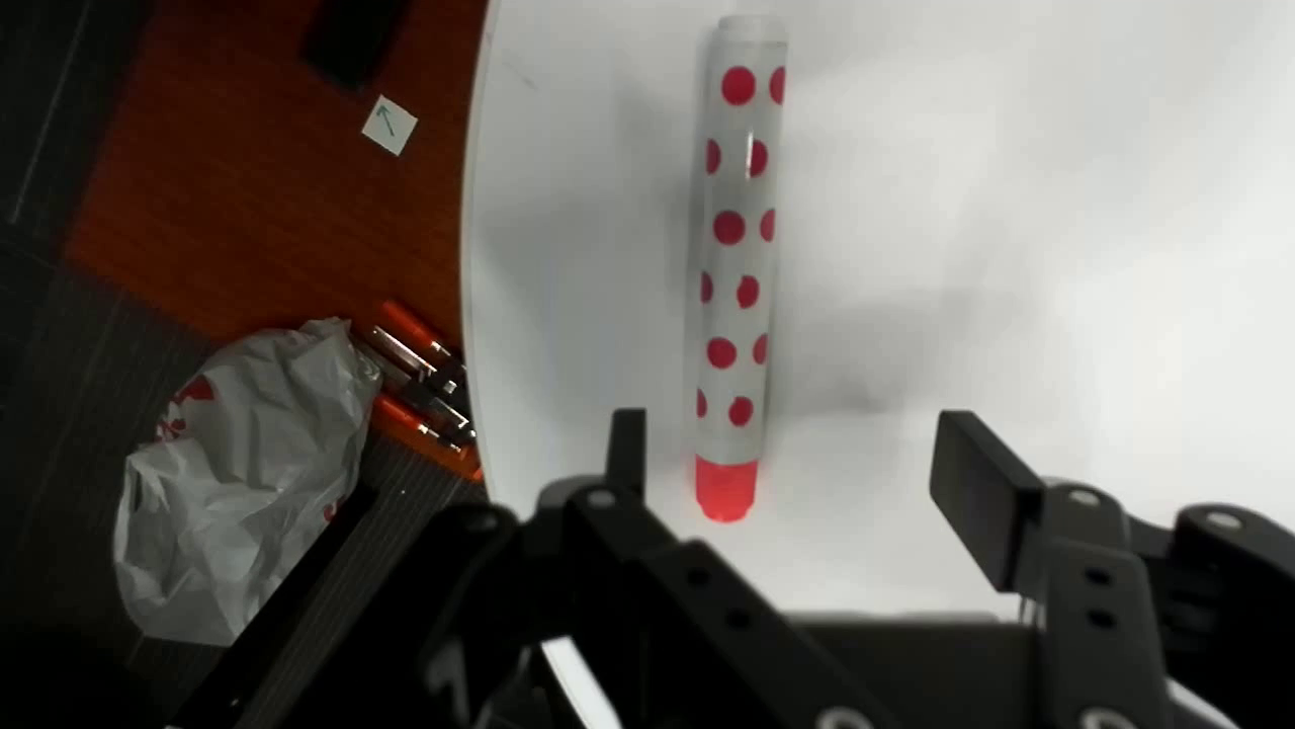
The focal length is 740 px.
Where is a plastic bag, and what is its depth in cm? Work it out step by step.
Pixel: (253, 477)
Opposite edges: (130, 618), (347, 334)
Size in pixels = sqrt((347 - 130)^2 + (618 - 334)^2) = 357 px
True size: about 37.7 cm
Depth = focal length * true size / size in pixels = 740 * 37.7 / 357 = 78.1 cm
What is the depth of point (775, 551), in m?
0.219
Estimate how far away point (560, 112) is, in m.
0.173
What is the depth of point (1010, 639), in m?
0.093
